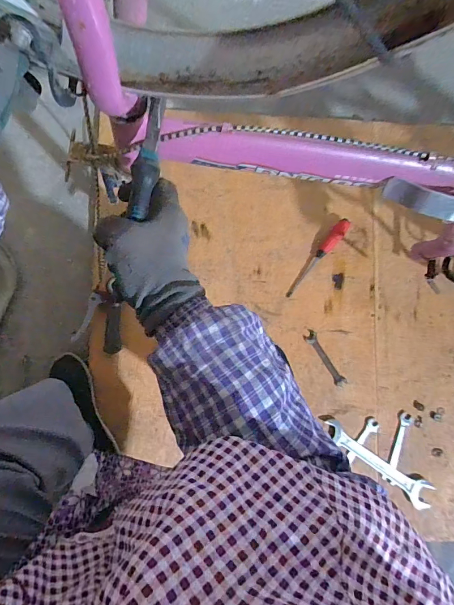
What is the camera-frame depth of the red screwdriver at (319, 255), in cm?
83.8
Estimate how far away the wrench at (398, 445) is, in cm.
82.4
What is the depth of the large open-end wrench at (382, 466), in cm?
80.5
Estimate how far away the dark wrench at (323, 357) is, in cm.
82.9
